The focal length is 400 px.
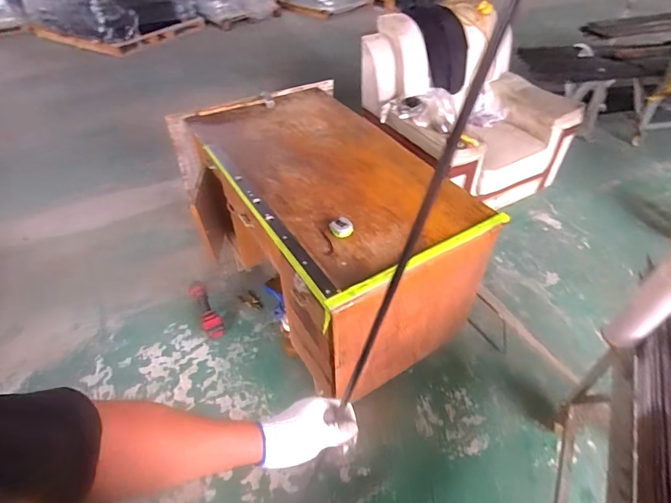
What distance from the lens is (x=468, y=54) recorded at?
7.722ft

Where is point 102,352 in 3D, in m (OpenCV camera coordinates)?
(-1.009, 0.440, 1.791)

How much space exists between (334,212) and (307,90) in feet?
3.159

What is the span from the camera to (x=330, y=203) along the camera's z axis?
129.2 centimetres

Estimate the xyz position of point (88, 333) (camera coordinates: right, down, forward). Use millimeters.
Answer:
(-1090, 364, 1830)

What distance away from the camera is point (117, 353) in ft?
5.899

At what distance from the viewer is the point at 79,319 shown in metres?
1.842

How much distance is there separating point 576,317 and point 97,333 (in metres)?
2.270

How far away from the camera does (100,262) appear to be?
232.4 cm

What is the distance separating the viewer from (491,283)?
6.961ft

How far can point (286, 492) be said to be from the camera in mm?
1401

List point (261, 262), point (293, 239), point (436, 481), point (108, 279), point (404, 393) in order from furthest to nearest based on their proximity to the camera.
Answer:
point (108, 279) → point (261, 262) → point (404, 393) → point (436, 481) → point (293, 239)

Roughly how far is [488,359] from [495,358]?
0.040 m

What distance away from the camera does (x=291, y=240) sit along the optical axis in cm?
117.8

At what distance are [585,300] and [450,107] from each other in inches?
48.78

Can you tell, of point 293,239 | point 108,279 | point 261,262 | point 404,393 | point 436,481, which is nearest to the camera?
point 293,239

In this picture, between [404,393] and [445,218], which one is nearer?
[445,218]

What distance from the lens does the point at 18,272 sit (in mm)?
2214

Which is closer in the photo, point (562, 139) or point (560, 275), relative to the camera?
point (560, 275)

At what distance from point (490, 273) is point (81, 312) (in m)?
2.032

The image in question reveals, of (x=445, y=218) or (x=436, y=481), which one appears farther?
(x=436, y=481)

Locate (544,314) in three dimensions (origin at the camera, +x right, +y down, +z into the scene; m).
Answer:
(1.065, 0.320, 1.962)

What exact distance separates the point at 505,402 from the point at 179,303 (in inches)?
60.24
